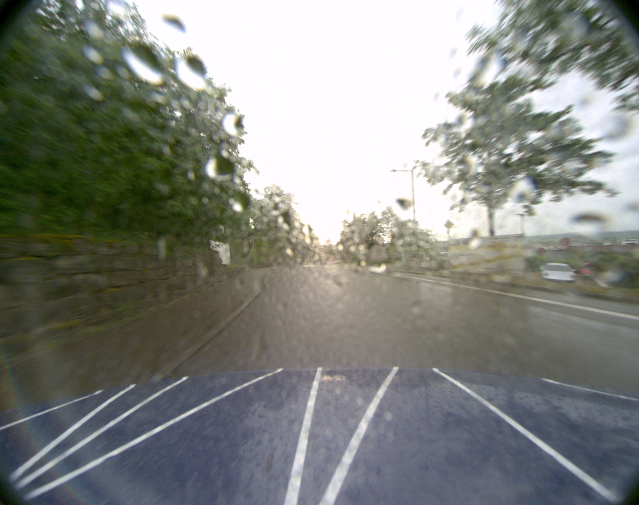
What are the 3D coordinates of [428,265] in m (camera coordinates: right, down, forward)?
(12.09, 1.17, 25.11)

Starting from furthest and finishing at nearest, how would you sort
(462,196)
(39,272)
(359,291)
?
(462,196) > (359,291) > (39,272)

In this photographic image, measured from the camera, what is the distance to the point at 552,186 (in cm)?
979

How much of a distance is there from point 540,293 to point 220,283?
14.2 m

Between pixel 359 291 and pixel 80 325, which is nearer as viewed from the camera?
pixel 80 325

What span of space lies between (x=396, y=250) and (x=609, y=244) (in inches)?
966

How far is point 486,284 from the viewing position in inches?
363

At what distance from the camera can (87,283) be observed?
5.05m

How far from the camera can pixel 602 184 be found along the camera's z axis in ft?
27.4

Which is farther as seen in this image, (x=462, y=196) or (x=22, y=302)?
(x=462, y=196)

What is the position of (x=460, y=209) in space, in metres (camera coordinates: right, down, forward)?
(8.52, -2.78, 13.65)

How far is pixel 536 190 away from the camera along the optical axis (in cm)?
1007

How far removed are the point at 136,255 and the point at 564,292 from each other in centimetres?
1306

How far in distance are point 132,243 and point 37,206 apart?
2029 mm

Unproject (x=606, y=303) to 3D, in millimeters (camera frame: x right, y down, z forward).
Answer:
(7168, 1208, 5629)

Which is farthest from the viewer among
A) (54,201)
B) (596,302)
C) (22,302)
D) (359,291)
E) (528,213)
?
(528,213)

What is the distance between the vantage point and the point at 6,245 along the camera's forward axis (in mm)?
4039

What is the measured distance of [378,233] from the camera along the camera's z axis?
7784 cm

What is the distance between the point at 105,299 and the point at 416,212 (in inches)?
701

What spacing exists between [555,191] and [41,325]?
16987 millimetres

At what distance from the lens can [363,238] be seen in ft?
237

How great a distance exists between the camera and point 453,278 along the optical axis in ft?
37.3

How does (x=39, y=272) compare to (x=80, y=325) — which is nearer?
(x=39, y=272)
